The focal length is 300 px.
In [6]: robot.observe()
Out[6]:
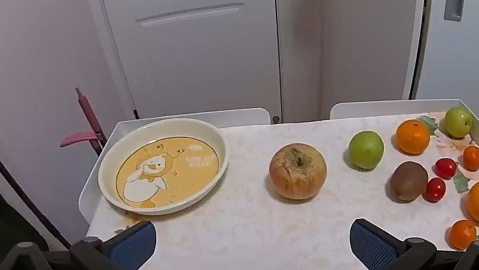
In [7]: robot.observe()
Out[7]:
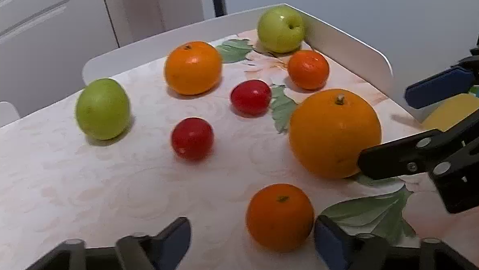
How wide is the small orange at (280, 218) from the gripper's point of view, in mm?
Around 35 millimeters

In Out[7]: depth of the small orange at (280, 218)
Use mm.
Around 145 millimeters

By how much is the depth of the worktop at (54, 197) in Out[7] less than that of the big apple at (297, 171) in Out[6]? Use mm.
152 millimeters

